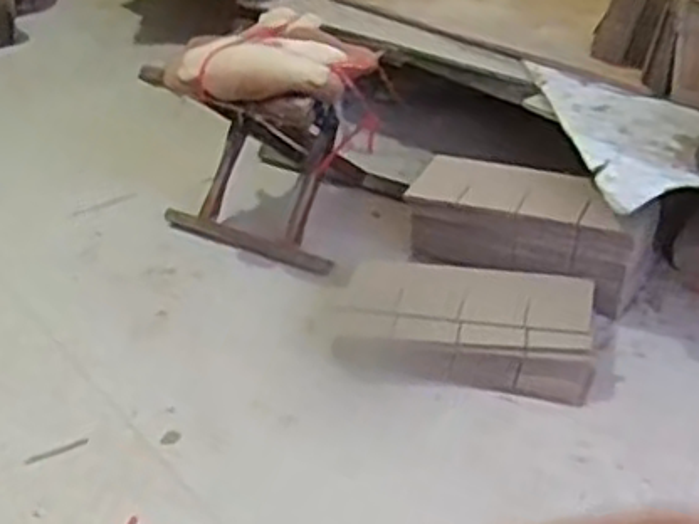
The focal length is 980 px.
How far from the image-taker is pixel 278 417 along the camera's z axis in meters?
1.288

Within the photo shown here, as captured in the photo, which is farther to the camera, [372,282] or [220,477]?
[372,282]

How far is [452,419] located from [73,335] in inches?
22.94

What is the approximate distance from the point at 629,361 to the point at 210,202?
726 millimetres

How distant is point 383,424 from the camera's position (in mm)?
1257

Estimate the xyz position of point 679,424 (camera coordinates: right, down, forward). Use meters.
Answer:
(0.409, 0.201, 1.223)

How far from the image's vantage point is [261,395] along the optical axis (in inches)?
51.74

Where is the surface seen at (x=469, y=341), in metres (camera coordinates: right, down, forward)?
(0.158, 0.105, 1.295)

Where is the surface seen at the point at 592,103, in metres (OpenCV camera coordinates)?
(0.353, -0.231, 1.433)

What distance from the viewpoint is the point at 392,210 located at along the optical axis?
164.8 cm

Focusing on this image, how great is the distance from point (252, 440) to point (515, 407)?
1.103 ft

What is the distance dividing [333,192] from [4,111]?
0.837 meters

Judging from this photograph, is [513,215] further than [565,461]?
Yes

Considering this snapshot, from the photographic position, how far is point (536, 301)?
1.346 m

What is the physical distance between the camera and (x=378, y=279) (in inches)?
55.16

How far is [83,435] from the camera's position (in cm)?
126.8

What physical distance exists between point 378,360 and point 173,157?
0.759 m

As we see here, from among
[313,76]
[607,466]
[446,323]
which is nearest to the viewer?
[607,466]

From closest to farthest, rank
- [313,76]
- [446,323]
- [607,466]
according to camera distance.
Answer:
[607,466], [446,323], [313,76]

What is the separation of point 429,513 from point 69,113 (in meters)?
1.286

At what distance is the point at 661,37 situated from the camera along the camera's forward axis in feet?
4.675

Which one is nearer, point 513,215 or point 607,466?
point 607,466

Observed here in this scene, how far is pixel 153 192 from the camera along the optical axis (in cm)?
181.6
